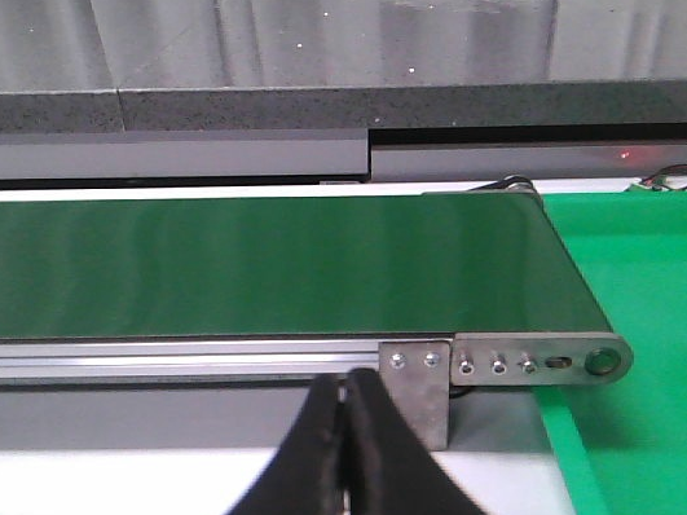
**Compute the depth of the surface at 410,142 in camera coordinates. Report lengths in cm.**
60.2 cm

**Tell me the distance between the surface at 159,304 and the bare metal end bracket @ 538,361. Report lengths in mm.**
186 mm

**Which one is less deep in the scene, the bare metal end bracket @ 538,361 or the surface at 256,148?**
the bare metal end bracket @ 538,361

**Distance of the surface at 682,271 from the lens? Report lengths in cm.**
45.7 cm

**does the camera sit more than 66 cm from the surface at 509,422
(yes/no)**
no

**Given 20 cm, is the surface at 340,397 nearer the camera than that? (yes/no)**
yes

